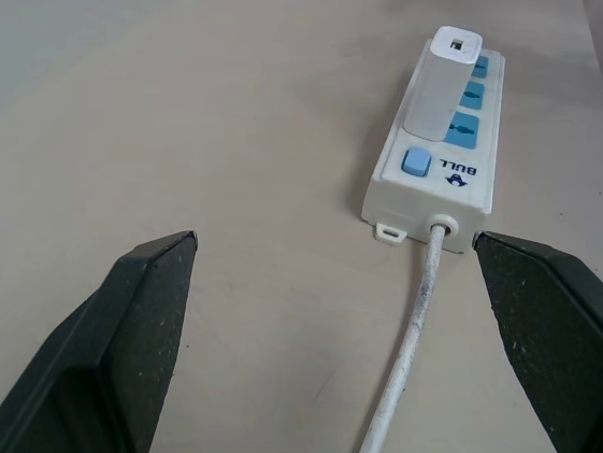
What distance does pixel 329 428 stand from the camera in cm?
16.0

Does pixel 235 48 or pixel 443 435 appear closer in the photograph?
pixel 443 435

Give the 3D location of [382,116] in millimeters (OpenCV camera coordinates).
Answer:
(55, -75, 290)

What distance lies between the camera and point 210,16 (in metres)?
0.36

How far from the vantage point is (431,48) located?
19.4cm

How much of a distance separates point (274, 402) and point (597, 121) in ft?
1.02

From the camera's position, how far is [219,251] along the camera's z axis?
20.6 centimetres

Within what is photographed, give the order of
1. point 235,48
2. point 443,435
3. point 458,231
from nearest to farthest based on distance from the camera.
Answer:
point 443,435
point 458,231
point 235,48

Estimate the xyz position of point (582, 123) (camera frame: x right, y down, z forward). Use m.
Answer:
(0.207, -0.076, 0.311)

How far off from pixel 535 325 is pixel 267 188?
17.4 centimetres

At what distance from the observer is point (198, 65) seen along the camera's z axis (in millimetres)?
310

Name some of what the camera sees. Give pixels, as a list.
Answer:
- thin white cord [413, 334]

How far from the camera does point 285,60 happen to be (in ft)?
1.07

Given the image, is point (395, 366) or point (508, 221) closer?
point (395, 366)

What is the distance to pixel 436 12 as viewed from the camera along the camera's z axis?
41.1 cm

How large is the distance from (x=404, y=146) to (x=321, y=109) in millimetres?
91

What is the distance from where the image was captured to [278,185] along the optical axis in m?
0.24

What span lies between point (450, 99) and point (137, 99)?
0.644ft
